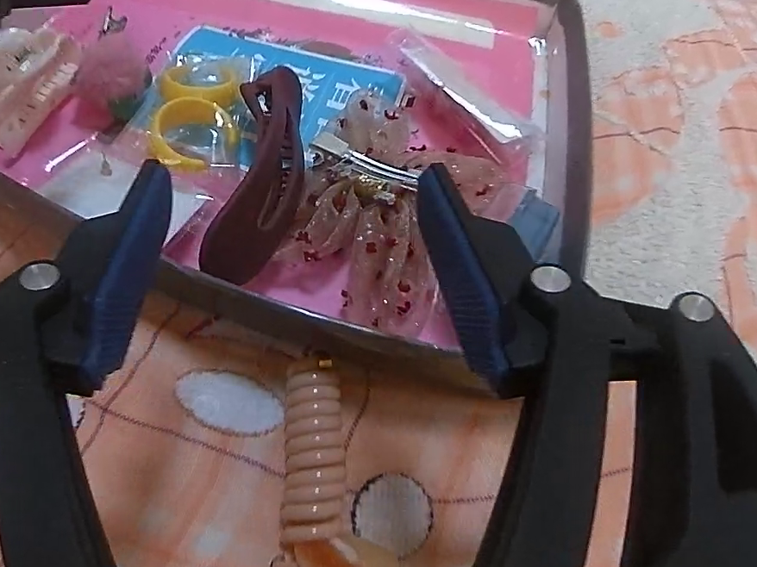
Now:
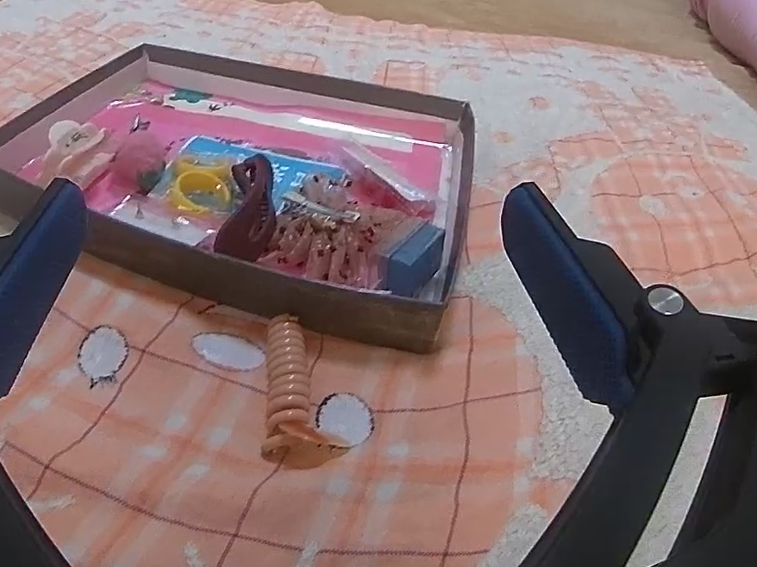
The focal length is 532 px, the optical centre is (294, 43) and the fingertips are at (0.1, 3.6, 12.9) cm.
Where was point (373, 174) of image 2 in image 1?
[442, 91]
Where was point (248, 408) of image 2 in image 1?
[255, 499]
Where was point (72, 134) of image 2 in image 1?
[17, 51]
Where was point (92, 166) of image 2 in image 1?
[45, 97]
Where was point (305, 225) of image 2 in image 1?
[348, 194]
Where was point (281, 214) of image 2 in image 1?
[311, 169]
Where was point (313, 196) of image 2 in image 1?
[360, 135]
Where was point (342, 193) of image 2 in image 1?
[402, 122]
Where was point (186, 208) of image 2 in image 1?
[172, 162]
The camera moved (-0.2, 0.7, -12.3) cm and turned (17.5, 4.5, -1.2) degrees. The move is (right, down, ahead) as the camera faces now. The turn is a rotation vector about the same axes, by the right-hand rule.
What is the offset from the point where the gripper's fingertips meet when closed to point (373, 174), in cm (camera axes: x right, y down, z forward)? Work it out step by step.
In image 1: (442, 91)
Lens distortion: small
Without the rotation = (442, 91) rotated by (-17.5, -4.5, 1.2) degrees = (404, 265)
Parallax in y = 265 − 174 = 91 px
Pixels from centre = 265 − 43 = 222 px
Depth = (focal length × move down − pixels from centre × move ahead) / parallax = (532 × 0.7 − 222 × (-12.3)) / 91 = (372.4 − (-2730.6)) / 91 = 3103 / 91 = 34.1 cm
Right of the camera ≈ 5.3 cm
Down from the camera ≈ 8.7 cm
Offset = (right, down, depth) − fingertips = (5.3, 8.7, 34.1) − (0.1, 3.6, 12.9) = (5.2, 5.1, 21.2) cm
Between the fingers? no
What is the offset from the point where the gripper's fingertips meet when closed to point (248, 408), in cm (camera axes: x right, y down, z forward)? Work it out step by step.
In image 1: (255, 499)
Lens distortion: too large to triangulate
Estimated depth ≈ 19.0 cm
Right of the camera ≈ -2.0 cm
Down from the camera ≈ 15.9 cm
Offset = (right, down, depth) − fingertips = (-2.0, 15.9, 19.0) − (0.1, 3.6, 12.9) = (-2.1, 12.3, 6.1) cm
Between the fingers? no
